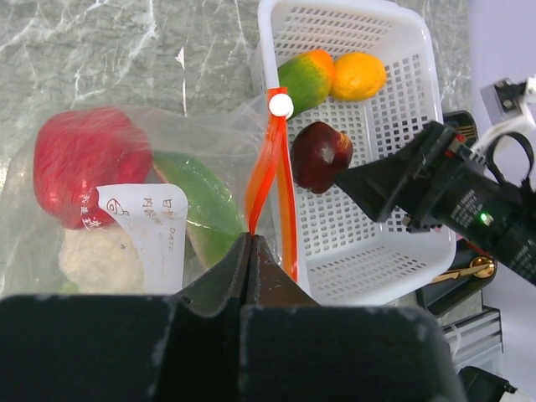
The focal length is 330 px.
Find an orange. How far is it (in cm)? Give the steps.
Location: (360, 71)
Edge pixels: (357, 101), (360, 52)
Apparent size = sqrt((360 - 357)^2 + (101 - 52)^2) = 49 px
Actual size ≈ 6.2 cm
Distance = focal length * actual size / apparent size = 330 * 6.2 / 49 = 41.8 cm
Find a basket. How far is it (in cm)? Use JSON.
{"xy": [356, 261], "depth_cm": 45.8}
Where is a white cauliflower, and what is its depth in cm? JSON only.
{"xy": [99, 259], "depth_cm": 28.1}
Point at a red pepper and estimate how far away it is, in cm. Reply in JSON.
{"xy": [88, 148], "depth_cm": 26.7}
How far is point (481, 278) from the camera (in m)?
0.645
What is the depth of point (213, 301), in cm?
7.4
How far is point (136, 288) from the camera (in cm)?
28.5
